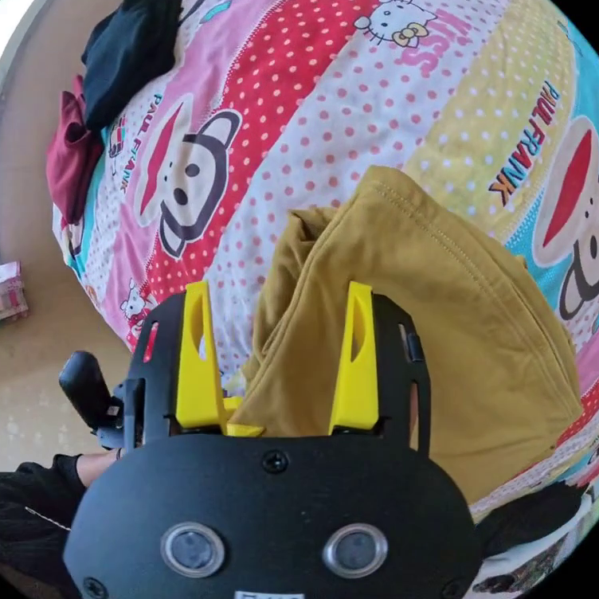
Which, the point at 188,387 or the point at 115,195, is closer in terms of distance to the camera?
the point at 188,387

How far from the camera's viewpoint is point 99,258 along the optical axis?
1.271 feet

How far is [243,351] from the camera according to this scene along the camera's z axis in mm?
287

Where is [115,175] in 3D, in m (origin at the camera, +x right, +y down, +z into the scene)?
(-0.351, -0.239, 0.294)

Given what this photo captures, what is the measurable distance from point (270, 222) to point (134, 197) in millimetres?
278

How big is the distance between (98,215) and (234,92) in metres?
0.418

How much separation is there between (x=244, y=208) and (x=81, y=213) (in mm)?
552

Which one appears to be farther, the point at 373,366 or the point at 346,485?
the point at 373,366

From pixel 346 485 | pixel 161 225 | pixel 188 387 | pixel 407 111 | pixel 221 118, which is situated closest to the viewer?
pixel 346 485

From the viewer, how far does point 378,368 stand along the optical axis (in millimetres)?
76

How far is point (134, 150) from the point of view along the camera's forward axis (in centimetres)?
25.9

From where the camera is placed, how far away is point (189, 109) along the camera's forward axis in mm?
206

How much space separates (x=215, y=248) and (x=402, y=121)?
0.245 metres

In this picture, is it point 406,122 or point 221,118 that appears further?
point 221,118

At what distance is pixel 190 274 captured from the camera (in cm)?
28.6

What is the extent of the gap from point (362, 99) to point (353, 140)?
0.144 feet

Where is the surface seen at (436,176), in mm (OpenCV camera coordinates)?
(119, -101, 152)

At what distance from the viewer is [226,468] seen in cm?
4.3

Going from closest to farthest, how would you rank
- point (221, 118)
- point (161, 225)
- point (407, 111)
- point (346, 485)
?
point (346, 485) → point (407, 111) → point (221, 118) → point (161, 225)

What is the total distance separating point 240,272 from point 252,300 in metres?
0.036

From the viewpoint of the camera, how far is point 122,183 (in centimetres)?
29.2

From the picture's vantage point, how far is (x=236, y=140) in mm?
203

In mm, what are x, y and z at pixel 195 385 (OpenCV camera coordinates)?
(-34, 29, 65)
